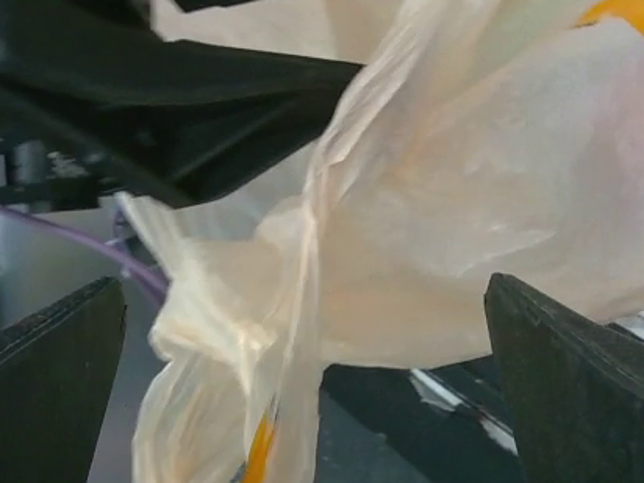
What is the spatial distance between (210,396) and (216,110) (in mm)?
94

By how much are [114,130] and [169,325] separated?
7.5cm

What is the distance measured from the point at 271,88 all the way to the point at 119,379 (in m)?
0.525

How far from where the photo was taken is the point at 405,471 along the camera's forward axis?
0.413 meters

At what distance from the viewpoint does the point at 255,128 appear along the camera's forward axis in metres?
0.182

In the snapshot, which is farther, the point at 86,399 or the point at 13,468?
the point at 86,399

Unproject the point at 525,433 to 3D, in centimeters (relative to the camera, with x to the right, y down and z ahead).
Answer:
(4.0, 3.8, 12.2)

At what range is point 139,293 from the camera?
1.891ft

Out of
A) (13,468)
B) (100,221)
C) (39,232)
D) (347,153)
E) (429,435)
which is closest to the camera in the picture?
(13,468)

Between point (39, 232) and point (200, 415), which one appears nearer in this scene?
point (200, 415)

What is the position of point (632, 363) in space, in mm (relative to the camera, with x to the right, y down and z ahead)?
(46, 18, 90)

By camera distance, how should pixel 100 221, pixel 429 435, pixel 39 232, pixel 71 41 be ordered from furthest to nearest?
1. pixel 39 232
2. pixel 100 221
3. pixel 429 435
4. pixel 71 41

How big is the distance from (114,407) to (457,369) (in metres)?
0.397

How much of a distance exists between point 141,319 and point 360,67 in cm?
46.1

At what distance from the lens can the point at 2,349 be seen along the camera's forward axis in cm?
9.9

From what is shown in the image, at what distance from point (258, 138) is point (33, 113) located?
7.4cm

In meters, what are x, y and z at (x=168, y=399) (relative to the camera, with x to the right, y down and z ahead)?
(-0.051, 0.052, 0.208)

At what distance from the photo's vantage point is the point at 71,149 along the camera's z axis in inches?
6.10

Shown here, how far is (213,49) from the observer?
15.4cm

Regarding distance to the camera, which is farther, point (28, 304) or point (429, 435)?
point (28, 304)

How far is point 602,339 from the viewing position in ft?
0.332

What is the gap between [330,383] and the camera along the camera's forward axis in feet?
1.468

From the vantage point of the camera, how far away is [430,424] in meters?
0.398
